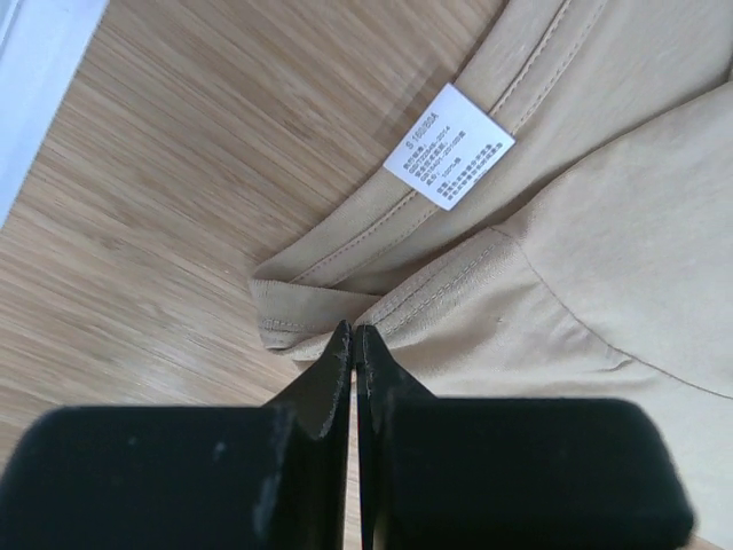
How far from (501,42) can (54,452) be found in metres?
0.14

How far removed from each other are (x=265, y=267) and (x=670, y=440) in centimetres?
24.1

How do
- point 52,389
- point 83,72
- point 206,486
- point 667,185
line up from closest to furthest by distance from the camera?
point 206,486 < point 83,72 < point 667,185 < point 52,389

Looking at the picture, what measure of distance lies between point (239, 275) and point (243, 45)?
77 mm

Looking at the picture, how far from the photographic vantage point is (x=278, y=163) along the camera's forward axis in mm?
145

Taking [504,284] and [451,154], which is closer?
[451,154]

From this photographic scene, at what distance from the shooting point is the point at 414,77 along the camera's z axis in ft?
0.44

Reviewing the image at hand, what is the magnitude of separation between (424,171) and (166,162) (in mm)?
83

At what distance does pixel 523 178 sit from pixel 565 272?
0.146ft

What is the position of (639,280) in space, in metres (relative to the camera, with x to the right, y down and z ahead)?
(0.111, 0.001, 0.181)

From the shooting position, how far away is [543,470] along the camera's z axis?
0.03m

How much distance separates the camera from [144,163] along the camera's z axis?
141 mm

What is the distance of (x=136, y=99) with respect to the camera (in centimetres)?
13.0

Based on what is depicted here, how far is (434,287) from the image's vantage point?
16.7 centimetres

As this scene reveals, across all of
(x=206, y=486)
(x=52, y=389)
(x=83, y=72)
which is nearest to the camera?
(x=206, y=486)

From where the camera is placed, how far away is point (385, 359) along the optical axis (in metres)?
0.11

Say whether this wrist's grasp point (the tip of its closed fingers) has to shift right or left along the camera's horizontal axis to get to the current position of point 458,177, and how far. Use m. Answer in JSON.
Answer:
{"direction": "right", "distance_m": 0.034}

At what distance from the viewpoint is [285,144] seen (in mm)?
142

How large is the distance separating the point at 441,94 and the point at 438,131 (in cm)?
1.1

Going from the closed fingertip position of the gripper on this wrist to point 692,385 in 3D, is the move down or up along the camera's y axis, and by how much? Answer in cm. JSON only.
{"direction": "down", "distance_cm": 3.6}

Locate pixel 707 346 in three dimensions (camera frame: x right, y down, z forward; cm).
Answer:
(16.0, 3.2, 20.9)

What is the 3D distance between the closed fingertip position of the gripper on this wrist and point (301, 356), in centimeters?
4.1

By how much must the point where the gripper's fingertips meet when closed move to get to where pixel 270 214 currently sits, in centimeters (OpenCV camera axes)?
(-3.0, -4.0, 0.5)

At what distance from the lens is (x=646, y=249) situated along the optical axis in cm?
17.4

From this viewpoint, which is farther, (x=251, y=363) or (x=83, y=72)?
(x=251, y=363)

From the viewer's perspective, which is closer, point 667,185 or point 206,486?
point 206,486

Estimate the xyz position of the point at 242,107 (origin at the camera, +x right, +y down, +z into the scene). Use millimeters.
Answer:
(-38, -51, 135)
